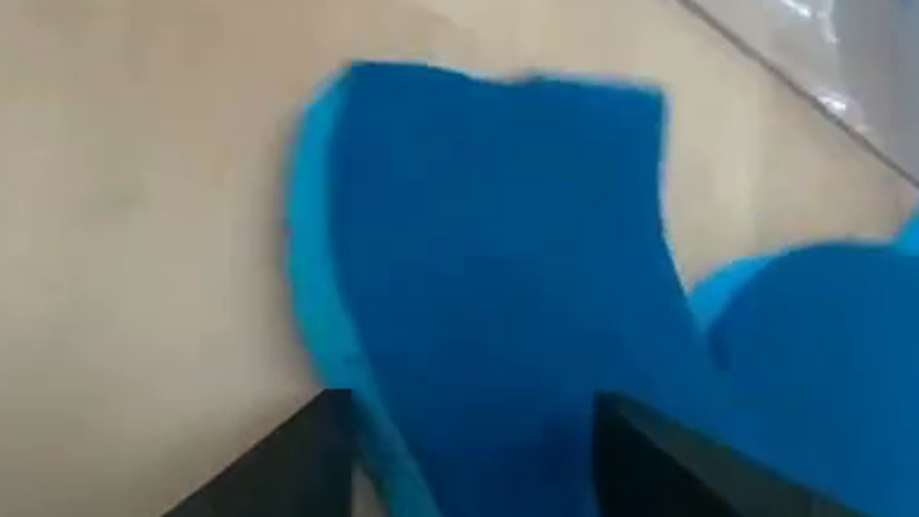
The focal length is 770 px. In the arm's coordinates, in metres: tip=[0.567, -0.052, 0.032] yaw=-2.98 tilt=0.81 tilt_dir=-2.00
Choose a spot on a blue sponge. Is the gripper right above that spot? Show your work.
Blue sponge: pixel (882, 349)
Going straight down, the gripper lands at: (459, 427)
Error right in the picture ≈ 0.089 m
Error up in the picture ≈ 0.018 m
Picture right, in the arm's axes = (cos(yaw), sin(yaw)) = (cos(-2.98), sin(-2.98)) = (-0.987, -0.161)
Picture up, in the arm's axes = (-sin(yaw), cos(yaw)) = (0.161, -0.987)
Move = error right × picture right + error up × picture up = 0.089 × (-0.987, -0.161) + 0.018 × (0.161, -0.987) = (-0.085, -0.032) m
Goal = tip + move = (0.567, -0.052) + (-0.085, -0.032) = (0.482, -0.084) m
Distance to move = √((-0.085)² + (-0.032)²) = 0.091 m
Lined up (within 0.02 m)? 0.091 ≥ 0.02, so no
